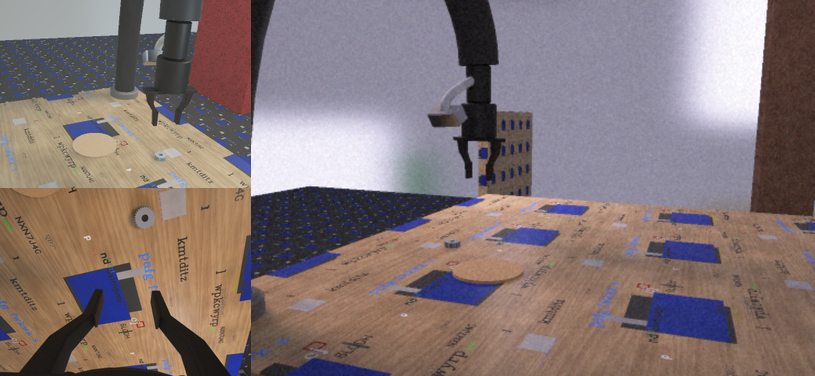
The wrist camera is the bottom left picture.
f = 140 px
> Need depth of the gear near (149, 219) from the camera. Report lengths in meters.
Somewhere near 0.173 m.
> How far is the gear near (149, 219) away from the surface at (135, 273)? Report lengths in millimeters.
They're about 81 mm apart.
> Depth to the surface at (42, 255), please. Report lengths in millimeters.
It's roughly 211 mm from the lens.
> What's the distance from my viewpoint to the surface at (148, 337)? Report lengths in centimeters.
Approximately 29.8 cm.
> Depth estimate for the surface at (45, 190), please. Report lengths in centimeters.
It's 16.5 cm away.
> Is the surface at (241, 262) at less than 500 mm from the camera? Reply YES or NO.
YES
